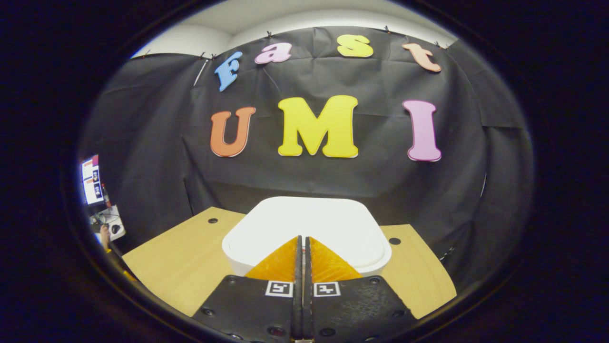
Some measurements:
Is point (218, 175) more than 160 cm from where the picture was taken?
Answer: no
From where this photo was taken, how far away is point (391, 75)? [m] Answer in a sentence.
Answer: The camera is separated from point (391, 75) by 0.471 m.
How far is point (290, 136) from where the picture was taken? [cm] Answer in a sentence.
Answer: From the lens, point (290, 136) is about 66.0 cm away.
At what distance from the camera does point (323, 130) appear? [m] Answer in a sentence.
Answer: From where the picture was taken, point (323, 130) is about 0.619 m away.
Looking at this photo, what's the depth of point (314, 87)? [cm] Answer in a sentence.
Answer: The z-distance from the camera to point (314, 87) is 59.3 cm.
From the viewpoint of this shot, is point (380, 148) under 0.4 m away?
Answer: no
